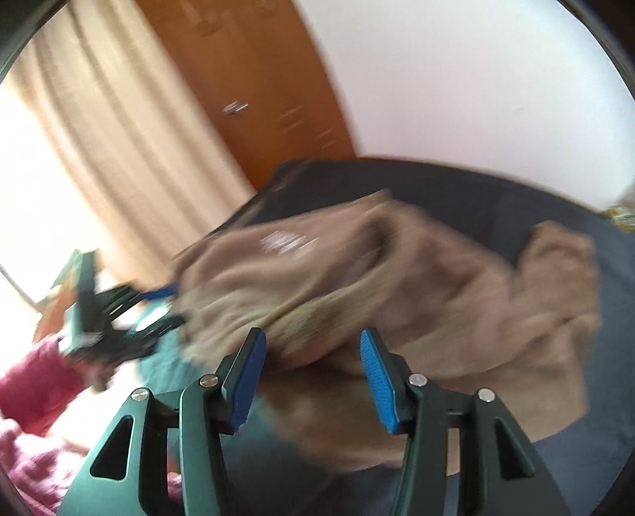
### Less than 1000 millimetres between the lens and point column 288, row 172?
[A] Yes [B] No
A

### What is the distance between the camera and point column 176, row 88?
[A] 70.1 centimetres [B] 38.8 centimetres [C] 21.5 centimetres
A

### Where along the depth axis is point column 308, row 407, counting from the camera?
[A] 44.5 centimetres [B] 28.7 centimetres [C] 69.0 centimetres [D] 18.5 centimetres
D

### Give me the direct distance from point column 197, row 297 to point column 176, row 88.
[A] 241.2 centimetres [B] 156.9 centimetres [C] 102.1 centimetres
C

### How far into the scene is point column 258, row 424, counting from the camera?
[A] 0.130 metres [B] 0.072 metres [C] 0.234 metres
C

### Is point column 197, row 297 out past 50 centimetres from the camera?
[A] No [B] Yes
A

